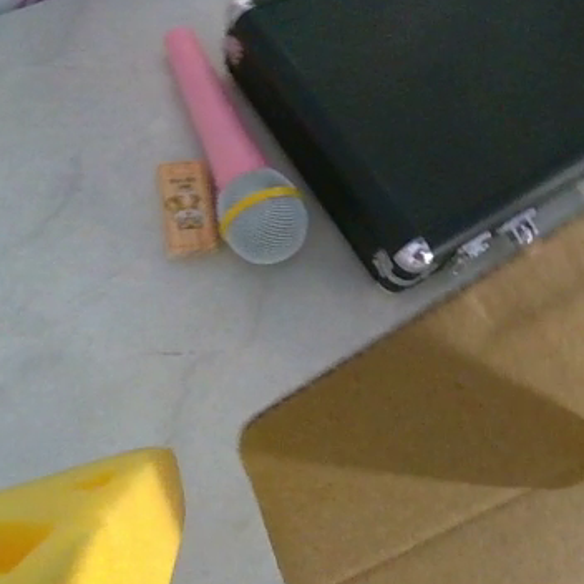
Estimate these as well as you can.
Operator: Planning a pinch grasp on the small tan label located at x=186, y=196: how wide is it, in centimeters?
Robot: about 2.9 cm
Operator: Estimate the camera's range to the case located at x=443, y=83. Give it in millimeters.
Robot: about 419 mm
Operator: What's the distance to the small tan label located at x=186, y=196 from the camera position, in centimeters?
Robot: about 39.3 cm
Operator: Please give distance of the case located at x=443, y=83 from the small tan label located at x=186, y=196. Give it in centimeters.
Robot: about 17.6 cm
